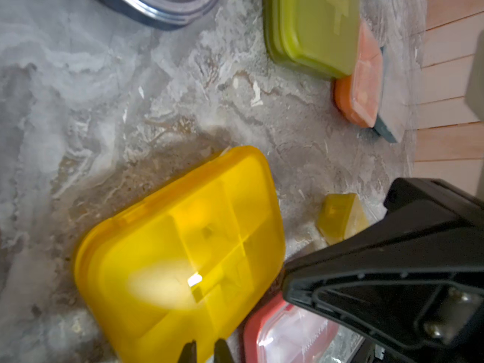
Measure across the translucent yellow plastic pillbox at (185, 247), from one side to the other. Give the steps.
True size ≈ 7.3 cm
Opposite edges: (153, 193), (234, 329)
Apparent size = √((234 − 153)² + (329 − 193)²) = 158 px
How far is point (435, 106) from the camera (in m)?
0.533
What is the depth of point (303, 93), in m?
0.183
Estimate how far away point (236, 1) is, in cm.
13.0
